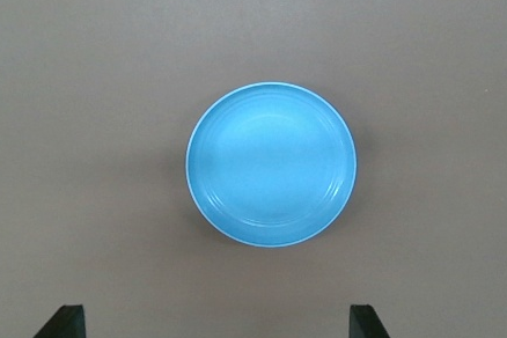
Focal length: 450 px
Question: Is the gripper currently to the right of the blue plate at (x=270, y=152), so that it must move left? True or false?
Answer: False

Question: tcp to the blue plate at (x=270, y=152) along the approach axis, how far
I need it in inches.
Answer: Around 14.7 in

